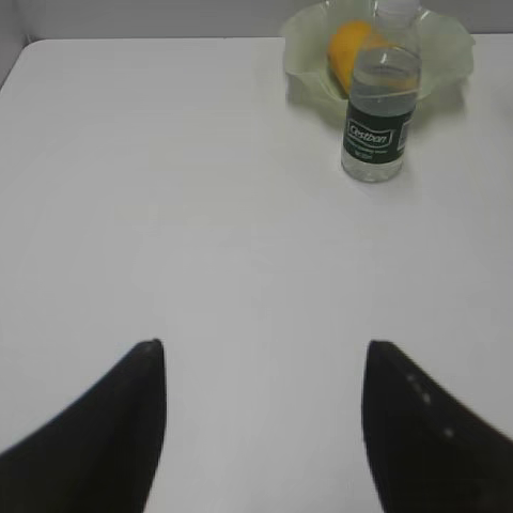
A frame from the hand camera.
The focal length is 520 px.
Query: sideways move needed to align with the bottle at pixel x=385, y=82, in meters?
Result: For the bottle at pixel x=385, y=82: 0.104 m right.
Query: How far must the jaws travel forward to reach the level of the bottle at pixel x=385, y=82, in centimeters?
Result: That'd be 34.5 cm.
